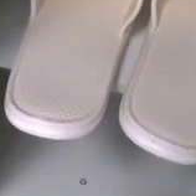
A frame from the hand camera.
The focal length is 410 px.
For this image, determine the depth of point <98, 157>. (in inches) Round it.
Depth: 20 in.
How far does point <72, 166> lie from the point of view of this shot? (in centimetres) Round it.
It's about 50 cm away.
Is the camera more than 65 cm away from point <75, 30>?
No.
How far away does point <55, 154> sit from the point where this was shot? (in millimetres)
The camera is 509 mm from point <55, 154>.
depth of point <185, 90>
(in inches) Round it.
About 12 in.
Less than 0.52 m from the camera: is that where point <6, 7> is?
Yes.
